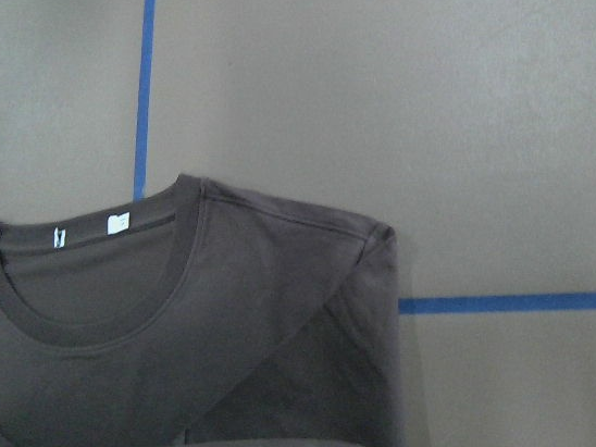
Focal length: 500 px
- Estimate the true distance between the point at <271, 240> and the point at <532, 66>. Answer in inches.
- roughly 8.0 in
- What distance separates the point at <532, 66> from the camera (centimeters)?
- roughly 31.9 cm
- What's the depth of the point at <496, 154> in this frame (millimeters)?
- roughly 314 mm
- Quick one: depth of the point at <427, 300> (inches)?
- roughly 12.0 in
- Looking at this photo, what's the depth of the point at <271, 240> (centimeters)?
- roughly 33.9 cm
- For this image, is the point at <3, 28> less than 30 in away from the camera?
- yep
